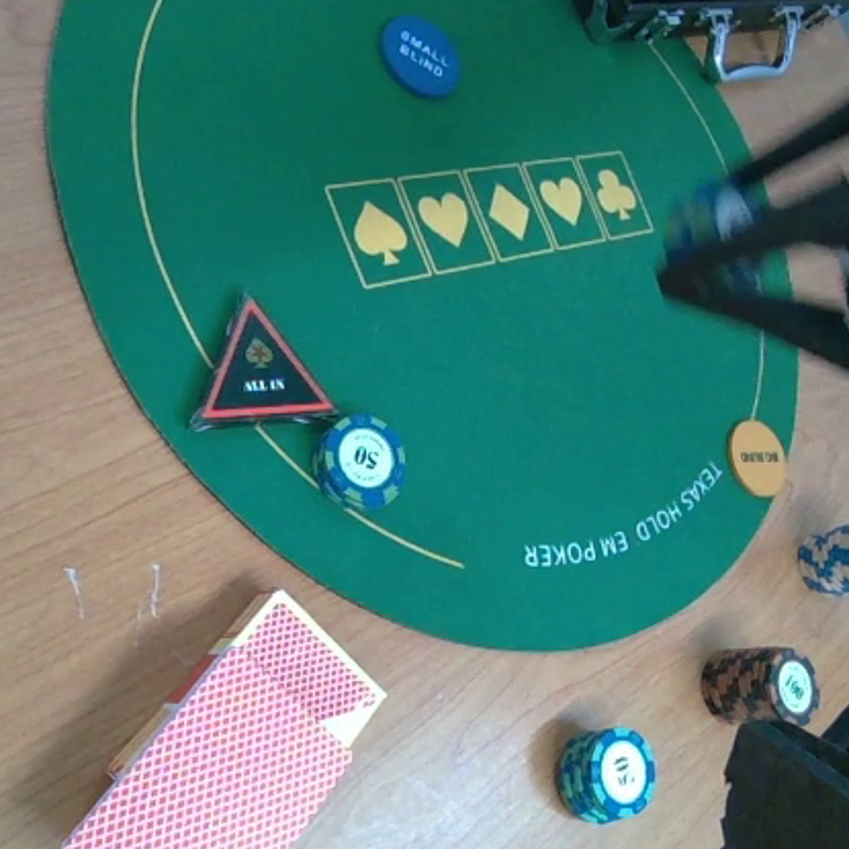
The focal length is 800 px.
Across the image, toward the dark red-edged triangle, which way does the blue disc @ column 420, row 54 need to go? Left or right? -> Left.
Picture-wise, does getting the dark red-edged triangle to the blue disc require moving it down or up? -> Up.
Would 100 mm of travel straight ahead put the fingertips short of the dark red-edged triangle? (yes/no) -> Yes.
